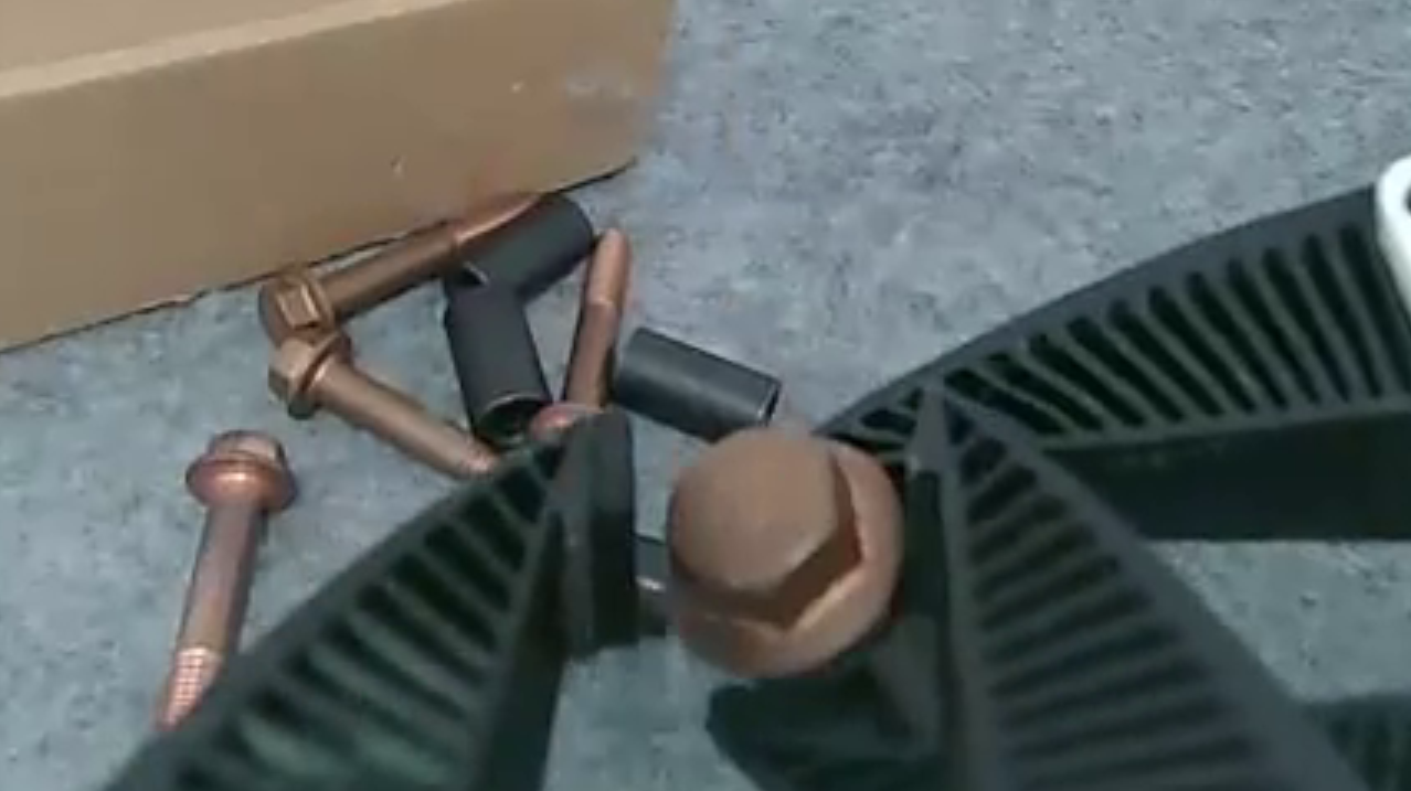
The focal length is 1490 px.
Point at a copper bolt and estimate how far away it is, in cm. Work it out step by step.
Pixel: (316, 375)
Endpoints: (272, 356), (464, 430)
Size in the image = √((464 - 272)² + (430 - 356)²) = 206 px
Actual size ≈ 4.3 cm
Distance from the camera = focal length × actual size / size in the image = 1490 × 4.3 / 206 = 31.1 cm
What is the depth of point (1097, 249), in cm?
39.7
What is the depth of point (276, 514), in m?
0.30
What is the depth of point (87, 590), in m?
0.28
